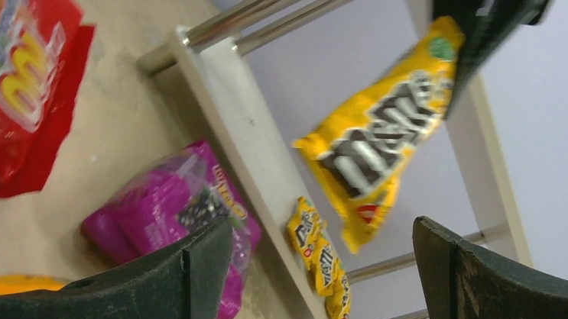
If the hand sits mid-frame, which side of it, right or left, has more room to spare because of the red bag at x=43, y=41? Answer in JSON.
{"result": "right"}
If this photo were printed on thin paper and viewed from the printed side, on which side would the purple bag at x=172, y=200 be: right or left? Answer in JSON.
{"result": "left"}
